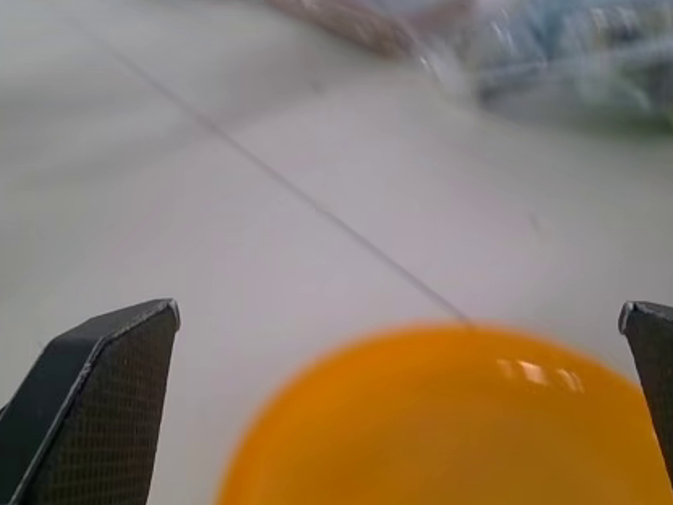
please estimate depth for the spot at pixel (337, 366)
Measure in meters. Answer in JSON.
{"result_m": 0.295}
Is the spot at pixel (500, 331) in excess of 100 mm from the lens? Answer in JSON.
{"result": true}
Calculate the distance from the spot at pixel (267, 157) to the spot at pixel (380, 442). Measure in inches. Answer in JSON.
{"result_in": 9.7}
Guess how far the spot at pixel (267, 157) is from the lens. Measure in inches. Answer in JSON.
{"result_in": 18.1}
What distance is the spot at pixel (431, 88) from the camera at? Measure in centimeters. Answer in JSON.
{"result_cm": 54.7}
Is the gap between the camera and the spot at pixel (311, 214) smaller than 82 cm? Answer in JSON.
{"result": true}
